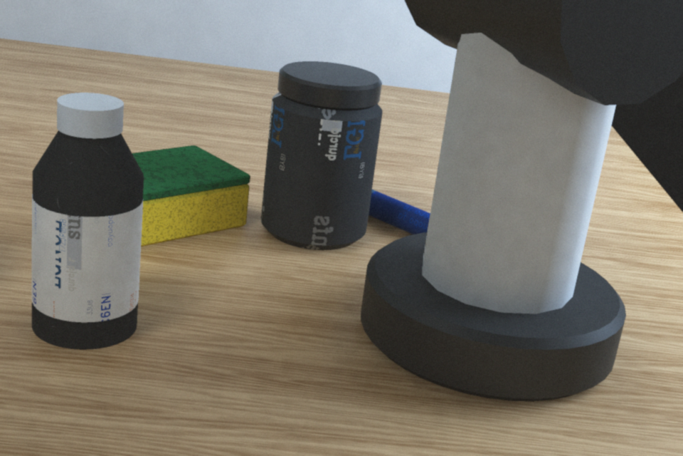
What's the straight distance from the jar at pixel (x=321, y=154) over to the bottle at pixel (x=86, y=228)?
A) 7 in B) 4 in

A

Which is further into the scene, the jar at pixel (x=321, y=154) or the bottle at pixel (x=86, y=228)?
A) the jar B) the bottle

A

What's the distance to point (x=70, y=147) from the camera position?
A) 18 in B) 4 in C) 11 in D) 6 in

A

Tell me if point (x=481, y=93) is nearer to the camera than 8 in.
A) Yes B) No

B

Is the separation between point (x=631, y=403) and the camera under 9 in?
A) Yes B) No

B

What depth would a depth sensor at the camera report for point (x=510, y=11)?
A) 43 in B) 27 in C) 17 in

C

